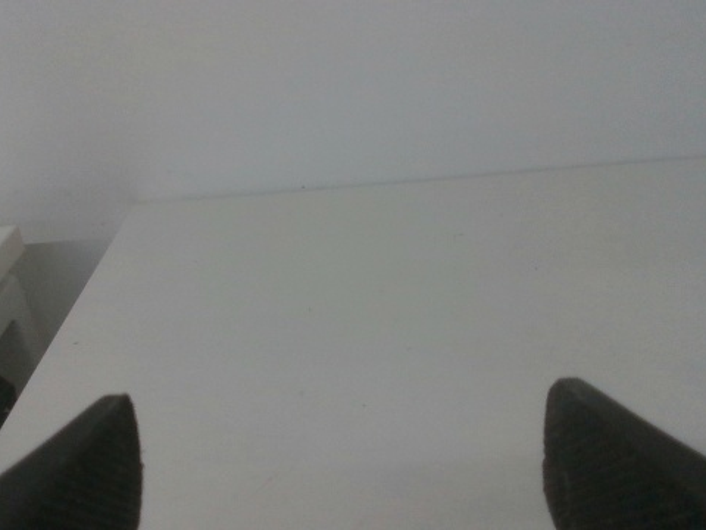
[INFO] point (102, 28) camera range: 56.8 centimetres
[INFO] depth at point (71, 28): 56.7 centimetres
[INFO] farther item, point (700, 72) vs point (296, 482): point (700, 72)
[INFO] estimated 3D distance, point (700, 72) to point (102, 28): 52.3 centimetres
